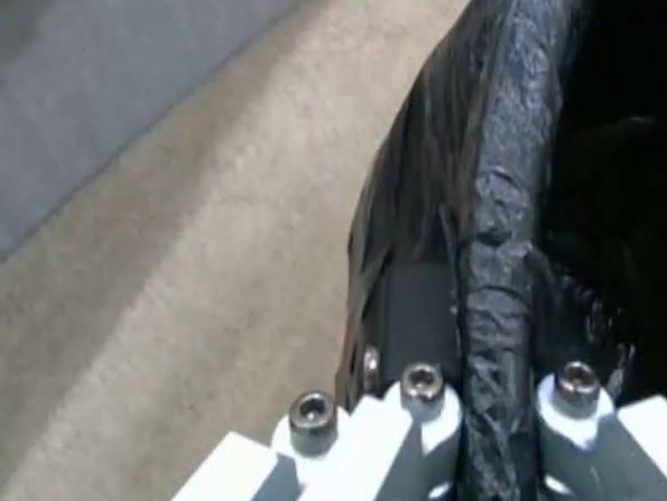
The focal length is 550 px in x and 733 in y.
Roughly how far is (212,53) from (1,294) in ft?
0.81

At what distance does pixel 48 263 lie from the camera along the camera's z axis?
0.51 m

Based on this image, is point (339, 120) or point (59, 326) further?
point (339, 120)

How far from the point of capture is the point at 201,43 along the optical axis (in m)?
0.55

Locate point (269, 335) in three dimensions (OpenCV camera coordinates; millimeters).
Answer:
(-51, 53, 469)

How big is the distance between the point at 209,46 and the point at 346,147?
0.507 feet

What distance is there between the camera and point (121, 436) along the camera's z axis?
443mm

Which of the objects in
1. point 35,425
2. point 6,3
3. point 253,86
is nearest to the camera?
point 6,3

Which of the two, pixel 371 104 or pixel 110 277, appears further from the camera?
pixel 371 104

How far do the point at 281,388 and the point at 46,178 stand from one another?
0.24 meters

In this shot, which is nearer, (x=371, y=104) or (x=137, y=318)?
(x=137, y=318)

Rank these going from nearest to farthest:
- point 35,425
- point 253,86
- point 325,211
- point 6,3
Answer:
point 6,3 < point 35,425 < point 325,211 < point 253,86

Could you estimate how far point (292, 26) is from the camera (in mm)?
620

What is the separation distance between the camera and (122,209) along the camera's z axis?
52.9 cm

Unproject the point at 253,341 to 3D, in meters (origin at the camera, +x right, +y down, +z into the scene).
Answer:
(-0.064, 0.056, 0.468)

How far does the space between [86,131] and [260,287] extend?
0.592ft

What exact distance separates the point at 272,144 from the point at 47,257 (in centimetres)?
20.9

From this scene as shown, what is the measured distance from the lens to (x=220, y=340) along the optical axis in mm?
471

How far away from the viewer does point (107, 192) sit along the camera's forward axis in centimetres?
53.7

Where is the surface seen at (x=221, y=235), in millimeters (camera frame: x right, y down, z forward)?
(-98, -10, 513)

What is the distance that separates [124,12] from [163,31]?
43 millimetres

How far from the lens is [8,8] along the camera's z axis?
0.40 m

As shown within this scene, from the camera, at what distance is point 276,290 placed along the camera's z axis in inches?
19.17
